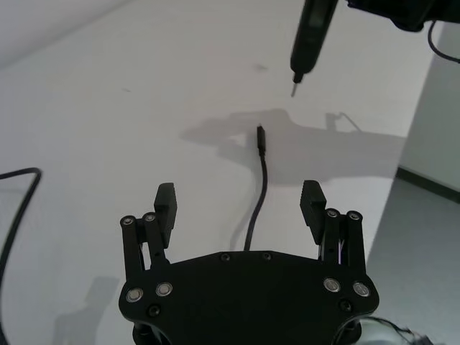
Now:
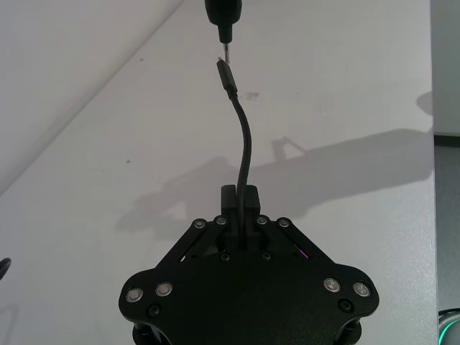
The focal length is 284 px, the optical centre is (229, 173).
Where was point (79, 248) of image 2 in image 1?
[87, 164]
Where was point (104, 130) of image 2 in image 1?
[136, 69]
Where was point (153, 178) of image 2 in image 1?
[171, 126]
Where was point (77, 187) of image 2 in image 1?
[98, 111]
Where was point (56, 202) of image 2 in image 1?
[75, 118]
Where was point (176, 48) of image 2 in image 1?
[224, 16]
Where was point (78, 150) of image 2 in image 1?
[107, 79]
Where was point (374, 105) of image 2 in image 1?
[387, 127]
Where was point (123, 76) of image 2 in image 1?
[167, 25]
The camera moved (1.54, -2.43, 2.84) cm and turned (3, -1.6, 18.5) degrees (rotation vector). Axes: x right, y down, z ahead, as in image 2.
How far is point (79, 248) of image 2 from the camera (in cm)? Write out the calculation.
In image 1: (87, 164)
Lens distortion: small
Corrected for the turn = (87, 164) rotated by (-3, 1.6, -18.5) degrees = (103, 222)
Parallax in y = 222 - 248 = -26 px
Pixels from centre = 222 - 173 = 49 px
Depth = (focal length · move down - pixels from centre · move ahead) / parallax = (284 · (-2.43) - 49 · 2.84) / (-26) = (-690.12 - 139.16) / (-26) = -829.28 / (-26) = 31.9 cm
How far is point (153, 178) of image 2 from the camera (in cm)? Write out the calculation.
In image 1: (171, 126)
Lens distortion: small
Corrected for the turn = (171, 126) rotated by (-3, 1.6, -18.5) degrees = (170, 160)
Parallax in y = 160 - 178 = -18 px
Pixels from centre = 160 - 173 = -13 px
Depth = (focal length · move down - pixels from centre · move ahead) / parallax = (284 · (-2.43) - (-13) · 2.84) / (-18) = (-690.12 - (-36.92)) / (-18) = -653.2 / (-18) = 36.3 cm
